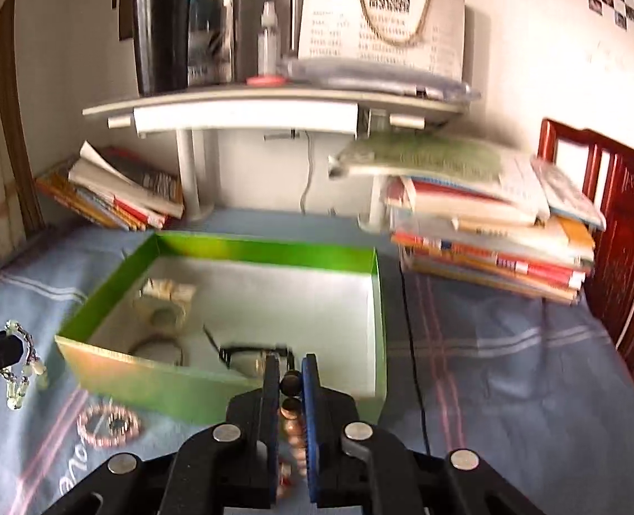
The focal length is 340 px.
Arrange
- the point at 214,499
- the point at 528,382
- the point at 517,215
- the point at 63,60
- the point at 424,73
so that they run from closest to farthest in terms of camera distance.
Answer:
1. the point at 214,499
2. the point at 528,382
3. the point at 424,73
4. the point at 517,215
5. the point at 63,60

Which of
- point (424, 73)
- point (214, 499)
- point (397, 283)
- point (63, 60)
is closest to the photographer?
point (214, 499)

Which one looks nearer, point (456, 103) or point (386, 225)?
point (456, 103)

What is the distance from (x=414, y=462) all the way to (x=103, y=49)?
79.4 centimetres

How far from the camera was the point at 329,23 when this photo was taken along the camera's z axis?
39.6 cm

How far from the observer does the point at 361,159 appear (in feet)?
1.26

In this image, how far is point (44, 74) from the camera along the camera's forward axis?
444 mm

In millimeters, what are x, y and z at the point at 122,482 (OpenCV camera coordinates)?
(-40, 47, 51)

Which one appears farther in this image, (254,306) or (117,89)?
(117,89)

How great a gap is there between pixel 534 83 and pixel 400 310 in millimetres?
517

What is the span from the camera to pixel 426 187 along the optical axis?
377mm

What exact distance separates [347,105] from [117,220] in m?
0.44

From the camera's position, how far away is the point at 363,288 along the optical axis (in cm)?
39.3

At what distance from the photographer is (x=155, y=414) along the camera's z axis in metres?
0.25

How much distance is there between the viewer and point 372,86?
0.33 meters

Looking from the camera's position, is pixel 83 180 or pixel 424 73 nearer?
pixel 424 73

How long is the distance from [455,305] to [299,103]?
286 millimetres

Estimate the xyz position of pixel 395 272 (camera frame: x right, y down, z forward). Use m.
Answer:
(0.107, 0.020, 0.459)

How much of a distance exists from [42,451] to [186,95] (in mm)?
377

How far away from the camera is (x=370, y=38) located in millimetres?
400

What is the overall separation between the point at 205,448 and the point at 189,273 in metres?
0.36

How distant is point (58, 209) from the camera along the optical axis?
0.55 m

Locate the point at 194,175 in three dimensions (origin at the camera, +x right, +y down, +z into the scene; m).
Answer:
(-0.218, -0.150, 0.581)
